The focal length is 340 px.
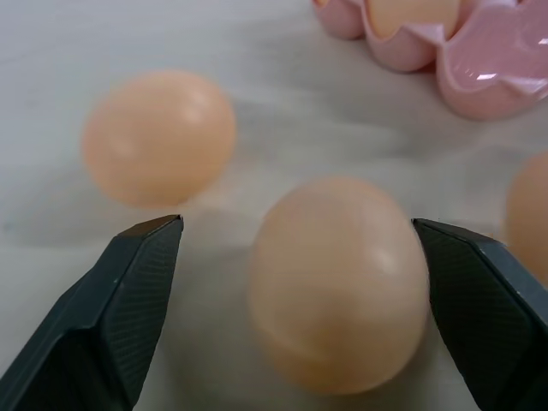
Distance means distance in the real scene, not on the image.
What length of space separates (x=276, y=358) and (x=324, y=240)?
2.7 centimetres

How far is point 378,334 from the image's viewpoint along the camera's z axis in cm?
6.6

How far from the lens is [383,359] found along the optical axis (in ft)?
0.221

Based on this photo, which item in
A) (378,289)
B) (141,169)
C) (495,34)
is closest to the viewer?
(378,289)

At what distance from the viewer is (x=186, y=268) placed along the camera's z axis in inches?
3.80

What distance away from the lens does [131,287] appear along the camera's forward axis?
0.065 m

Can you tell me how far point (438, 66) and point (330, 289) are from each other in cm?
12.4

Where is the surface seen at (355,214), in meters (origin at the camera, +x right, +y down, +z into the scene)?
(0.018, 0.002, 0.075)

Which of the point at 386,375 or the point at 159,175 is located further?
the point at 159,175

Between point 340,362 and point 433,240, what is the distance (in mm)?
39

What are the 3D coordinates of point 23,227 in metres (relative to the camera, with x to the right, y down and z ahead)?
(-0.081, 0.007, 0.107)

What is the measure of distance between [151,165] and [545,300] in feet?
0.313

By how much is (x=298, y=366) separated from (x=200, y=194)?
65 mm

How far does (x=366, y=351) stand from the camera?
6.6 centimetres

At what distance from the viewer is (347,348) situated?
0.065m

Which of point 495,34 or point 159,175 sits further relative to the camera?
point 495,34

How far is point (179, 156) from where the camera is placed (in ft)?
0.320

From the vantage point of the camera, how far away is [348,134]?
0.138 m

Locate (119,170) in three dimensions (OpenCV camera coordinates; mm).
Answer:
(-44, -10, 96)

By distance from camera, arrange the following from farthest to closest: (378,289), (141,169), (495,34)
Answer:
(495,34), (141,169), (378,289)

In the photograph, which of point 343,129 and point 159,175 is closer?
point 159,175

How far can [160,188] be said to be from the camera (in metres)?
0.101

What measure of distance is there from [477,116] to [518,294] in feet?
0.352
